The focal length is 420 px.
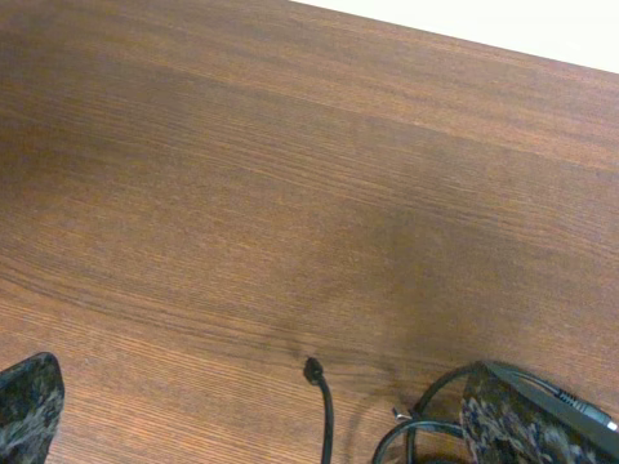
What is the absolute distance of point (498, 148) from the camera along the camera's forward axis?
1.498 feet

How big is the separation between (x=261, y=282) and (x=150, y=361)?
0.363 feet

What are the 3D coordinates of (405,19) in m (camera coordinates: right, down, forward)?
(0.114, -0.254, 0.511)

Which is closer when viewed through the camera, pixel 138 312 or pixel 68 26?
pixel 138 312

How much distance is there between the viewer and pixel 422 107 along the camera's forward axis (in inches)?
18.39

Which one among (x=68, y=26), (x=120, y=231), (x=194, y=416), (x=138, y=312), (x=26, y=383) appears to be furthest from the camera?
(x=68, y=26)

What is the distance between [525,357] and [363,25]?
398mm

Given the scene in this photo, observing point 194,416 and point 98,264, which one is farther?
point 98,264

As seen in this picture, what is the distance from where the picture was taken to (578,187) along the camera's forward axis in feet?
1.473

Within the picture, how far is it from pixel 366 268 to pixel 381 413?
120mm

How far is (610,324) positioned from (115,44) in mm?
567

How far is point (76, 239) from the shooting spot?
13.96 inches

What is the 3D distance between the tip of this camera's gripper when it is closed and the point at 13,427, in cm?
5.0

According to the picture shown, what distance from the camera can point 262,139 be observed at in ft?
1.391

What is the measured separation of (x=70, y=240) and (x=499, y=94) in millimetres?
474

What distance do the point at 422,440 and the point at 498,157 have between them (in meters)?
0.288

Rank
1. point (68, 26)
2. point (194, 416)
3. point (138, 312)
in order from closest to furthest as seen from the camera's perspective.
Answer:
point (194, 416)
point (138, 312)
point (68, 26)

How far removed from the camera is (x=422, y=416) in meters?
0.332

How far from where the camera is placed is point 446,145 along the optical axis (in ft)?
1.476

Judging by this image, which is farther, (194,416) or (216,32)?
(216,32)

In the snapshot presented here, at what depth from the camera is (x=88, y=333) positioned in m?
0.325

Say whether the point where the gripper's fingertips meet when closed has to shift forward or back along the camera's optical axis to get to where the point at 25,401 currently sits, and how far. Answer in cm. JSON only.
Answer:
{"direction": "back", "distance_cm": 2.0}

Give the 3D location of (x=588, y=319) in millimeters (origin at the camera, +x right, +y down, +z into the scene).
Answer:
(246, 77, 391)

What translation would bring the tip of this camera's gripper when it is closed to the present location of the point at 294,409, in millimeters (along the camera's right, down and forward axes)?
(-2, 104, 230)

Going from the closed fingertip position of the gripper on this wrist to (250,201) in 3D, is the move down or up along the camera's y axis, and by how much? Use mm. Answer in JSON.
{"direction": "up", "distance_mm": 62}

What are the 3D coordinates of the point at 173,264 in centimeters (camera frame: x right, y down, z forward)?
(-11.9, 2.9, 35.8)

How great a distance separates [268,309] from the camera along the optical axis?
35.4cm
